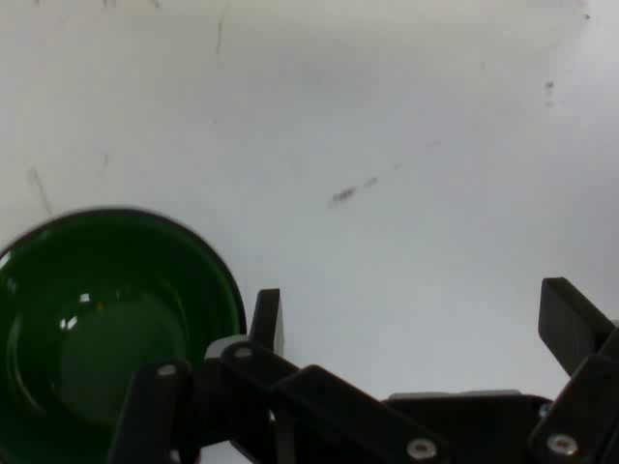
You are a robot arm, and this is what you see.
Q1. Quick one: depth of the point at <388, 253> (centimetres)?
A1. Roughly 42.8 centimetres

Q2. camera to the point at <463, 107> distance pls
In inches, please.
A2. Roughly 19.2 inches

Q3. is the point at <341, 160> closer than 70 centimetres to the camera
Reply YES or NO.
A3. YES

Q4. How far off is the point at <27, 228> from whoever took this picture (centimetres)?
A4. Roughly 40.4 centimetres

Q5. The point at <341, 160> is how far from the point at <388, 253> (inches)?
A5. Roughly 3.2 inches

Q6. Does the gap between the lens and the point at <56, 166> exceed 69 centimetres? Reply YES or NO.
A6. NO

